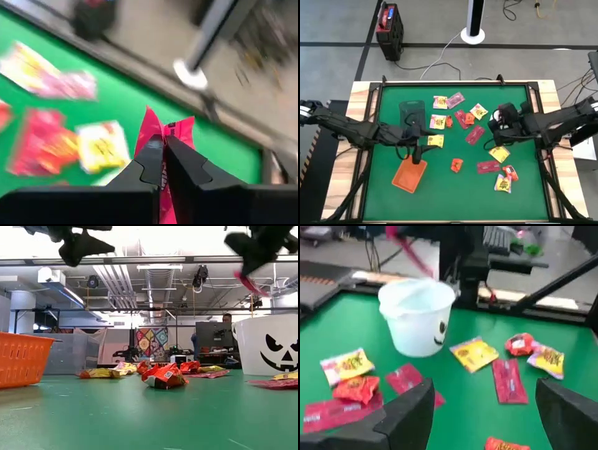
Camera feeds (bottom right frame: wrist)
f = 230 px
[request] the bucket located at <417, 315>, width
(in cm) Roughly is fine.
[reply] In reality, the bucket located at <417, 315> is 13cm wide.
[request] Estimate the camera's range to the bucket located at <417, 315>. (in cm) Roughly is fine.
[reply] The bucket located at <417, 315> is at a depth of 39cm.
